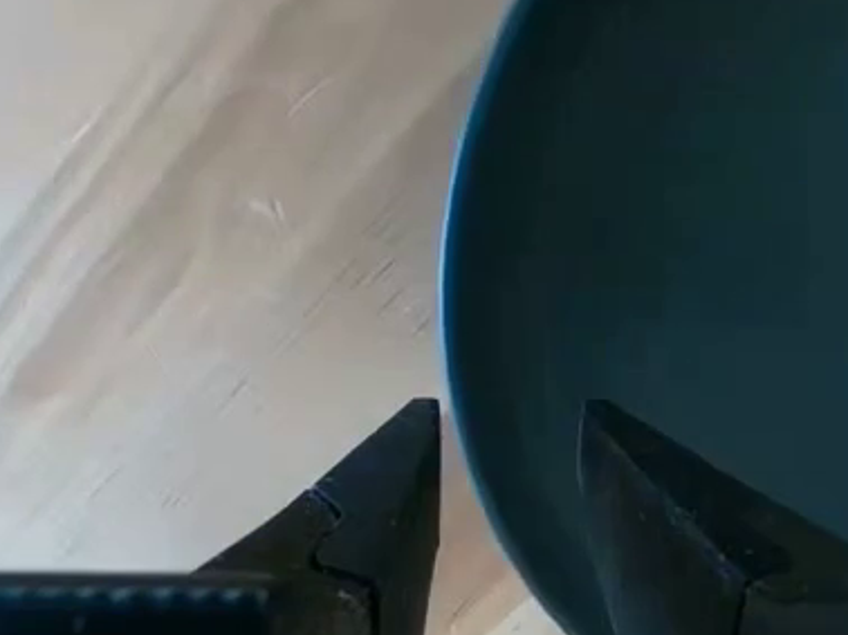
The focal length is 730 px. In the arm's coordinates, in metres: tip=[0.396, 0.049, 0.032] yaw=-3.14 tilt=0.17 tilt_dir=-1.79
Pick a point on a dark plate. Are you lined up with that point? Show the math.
Dark plate: pixel (804, 241)
Spot straight below the gripper: (506, 391)
Error right in the picture ≈ 0.060 m
Error up in the picture ≈ 0.025 m
Picture right, in the arm's axes = (cos(yaw), sin(yaw)) = (cos(-3.14), sin(-3.14)) = (-1.000, -0.002)
Picture up, in the arm's axes = (-sin(yaw), cos(yaw)) = (0.002, -1.000)
Move = error right × picture right + error up × picture up = 0.060 × (-1.000, -0.002) + 0.025 × (0.002, -1.000) = (-0.060, -0.025) m
Goal = tip + move = (0.396, 0.049) + (-0.060, -0.025) = (0.336, 0.024) m
Distance to move = √((-0.060)² + (-0.025)²) = 0.065 m
Lined up (within 0.02 m)? 0.065 ≥ 0.02, so no
